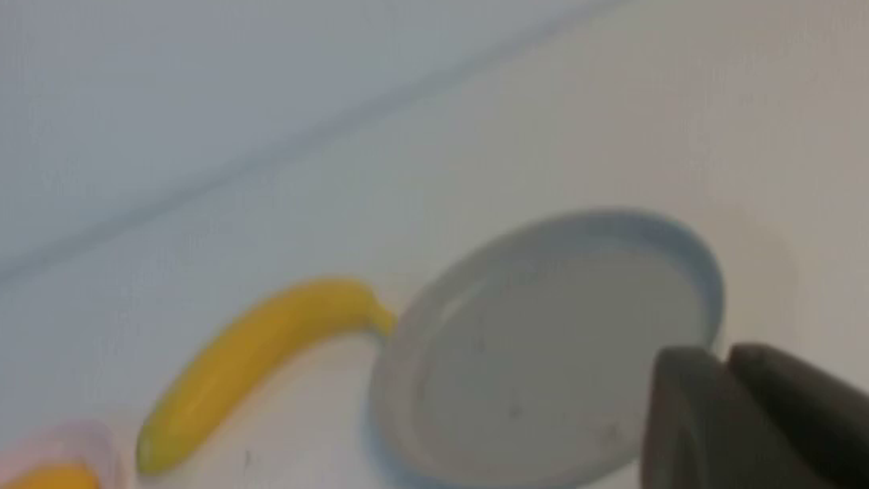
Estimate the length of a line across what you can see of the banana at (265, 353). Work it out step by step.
Actual span ≈ 16.5 cm
Endpoints: (140, 432), (370, 288)
Span in pixels = √((370 - 140)² + (432 - 288)²) = 271 px
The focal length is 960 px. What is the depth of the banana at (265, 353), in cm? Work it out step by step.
Depth = focal length · actual span / span in pixels = 960 · 16.5 / 271 = 58.5 cm
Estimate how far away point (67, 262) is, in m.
0.986
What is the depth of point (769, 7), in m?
0.658
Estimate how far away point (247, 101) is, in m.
0.854
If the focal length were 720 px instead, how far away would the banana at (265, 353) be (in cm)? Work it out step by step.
Depth = focal length · actual span / span in pixels = 720 · 16.5 / 271 = 43.8 cm
